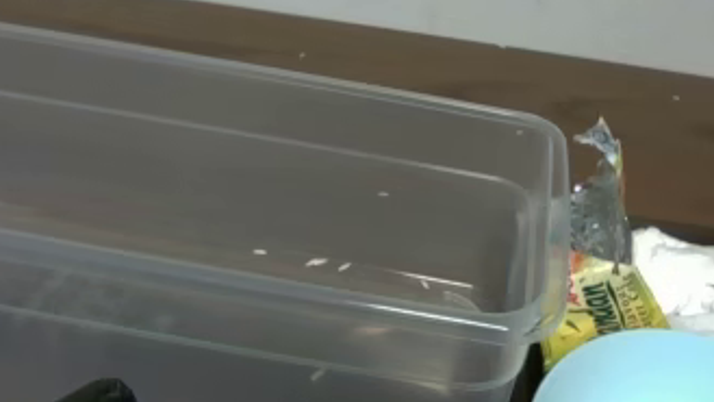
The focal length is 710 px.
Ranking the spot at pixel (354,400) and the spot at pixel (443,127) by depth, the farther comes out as the spot at pixel (443,127).
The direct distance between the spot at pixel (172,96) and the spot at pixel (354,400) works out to 7 inches.
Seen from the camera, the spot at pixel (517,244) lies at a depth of 12 inches.
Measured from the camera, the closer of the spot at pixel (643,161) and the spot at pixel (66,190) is the spot at pixel (66,190).
